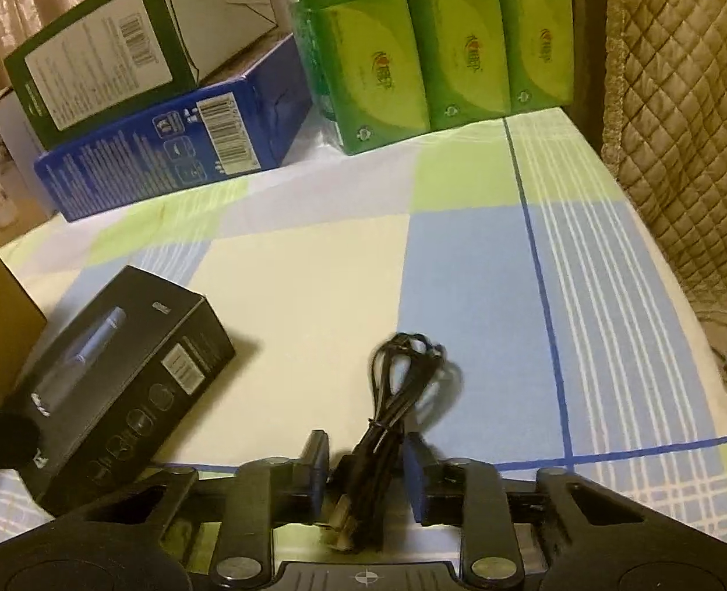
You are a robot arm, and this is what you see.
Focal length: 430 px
- camera-to-surface at 90,389 distance (m): 0.166
- the surface at 143,239 distance from lens (m): 0.336
- d(the surface at 194,277, the surface at 144,305) (m): 0.085
- the surface at 53,222 camera distance (m): 0.443
- estimated depth of the surface at 194,277 (m): 0.281
- far object the surface at 622,77 vs the surface at 144,305: surface at 622,77
